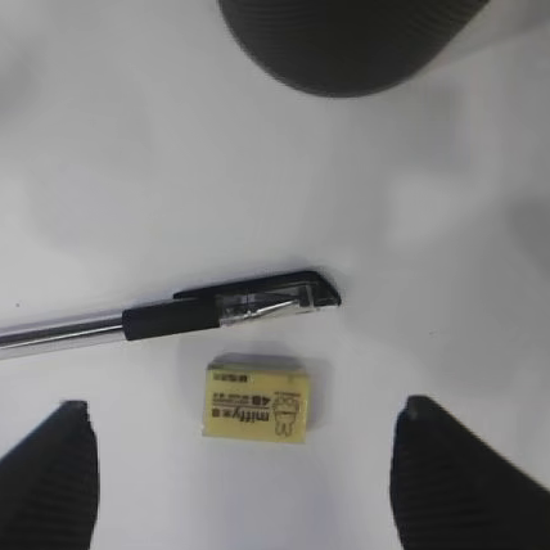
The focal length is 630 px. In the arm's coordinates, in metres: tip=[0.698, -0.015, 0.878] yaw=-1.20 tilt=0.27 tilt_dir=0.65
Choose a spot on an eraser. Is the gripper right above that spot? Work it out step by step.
Eraser: pixel (257, 400)
Going straight down, the gripper lands at: (255, 323)
Error right in the image ≈ 0.001 m
Error up in the image ≈ -0.022 m
Image right, in the arm's axes = (cos(yaw), sin(yaw)) = (cos(-1.20), sin(-1.20)) = (0.362, -0.932)
Image up, in the arm's axes = (-sin(yaw), cos(yaw)) = (0.932, 0.362)
Move = error right × image right + error up × image up = 0.001 × (0.362, -0.932) + (-0.022) × (0.932, 0.362) = (-0.020, -0.009) m
New position = tip + move = (0.698, -0.015) + (-0.020, -0.009) = (0.678, -0.024) m
Distance to move = √((-0.020)² + (-0.009)²) = 0.022 m
Lined up (within 0.02 m)? 0.022 ≥ 0.02, so no
